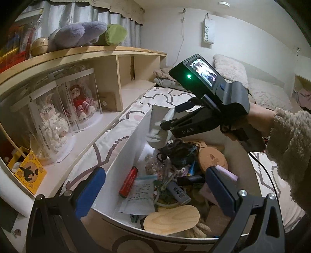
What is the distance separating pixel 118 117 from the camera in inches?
18.79

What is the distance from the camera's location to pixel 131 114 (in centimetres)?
49.7

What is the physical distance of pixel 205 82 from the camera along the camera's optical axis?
128mm

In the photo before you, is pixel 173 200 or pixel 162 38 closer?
pixel 173 200

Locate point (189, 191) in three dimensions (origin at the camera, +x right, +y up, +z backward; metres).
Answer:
(0.078, -0.128, -0.233)

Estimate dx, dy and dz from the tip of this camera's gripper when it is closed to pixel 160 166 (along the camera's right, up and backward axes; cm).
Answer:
(1.4, -4.4, -14.3)

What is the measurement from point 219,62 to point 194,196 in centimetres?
120.7

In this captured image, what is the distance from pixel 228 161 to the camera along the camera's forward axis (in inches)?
11.37

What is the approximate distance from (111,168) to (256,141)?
24.2 centimetres

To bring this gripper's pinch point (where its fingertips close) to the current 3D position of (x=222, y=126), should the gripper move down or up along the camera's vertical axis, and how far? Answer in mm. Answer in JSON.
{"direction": "up", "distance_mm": 44}

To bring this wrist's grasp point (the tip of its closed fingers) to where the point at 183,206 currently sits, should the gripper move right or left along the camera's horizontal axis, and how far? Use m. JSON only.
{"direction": "right", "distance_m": 0.047}

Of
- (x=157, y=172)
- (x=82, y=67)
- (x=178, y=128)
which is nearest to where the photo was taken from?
(x=178, y=128)

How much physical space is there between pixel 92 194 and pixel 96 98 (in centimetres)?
44.2

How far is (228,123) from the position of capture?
0.460 ft

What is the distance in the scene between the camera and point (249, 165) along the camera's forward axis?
0.606 ft

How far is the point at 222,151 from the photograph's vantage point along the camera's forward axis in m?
0.335

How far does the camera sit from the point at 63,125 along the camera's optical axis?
0.296 meters

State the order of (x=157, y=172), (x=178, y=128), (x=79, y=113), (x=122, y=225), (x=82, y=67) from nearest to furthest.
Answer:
(x=122, y=225), (x=178, y=128), (x=157, y=172), (x=82, y=67), (x=79, y=113)

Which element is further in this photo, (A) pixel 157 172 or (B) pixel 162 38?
(B) pixel 162 38

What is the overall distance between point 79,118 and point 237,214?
48.1cm

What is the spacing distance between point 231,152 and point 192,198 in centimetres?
17.3

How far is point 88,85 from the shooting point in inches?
15.31

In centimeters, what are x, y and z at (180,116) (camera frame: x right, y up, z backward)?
(7.6, 4.8, -33.9)

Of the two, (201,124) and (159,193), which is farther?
(159,193)

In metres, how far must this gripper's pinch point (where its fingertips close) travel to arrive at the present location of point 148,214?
0.097

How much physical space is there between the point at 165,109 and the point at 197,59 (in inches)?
7.74

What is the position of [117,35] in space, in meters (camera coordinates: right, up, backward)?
(-0.124, 0.324, -0.285)
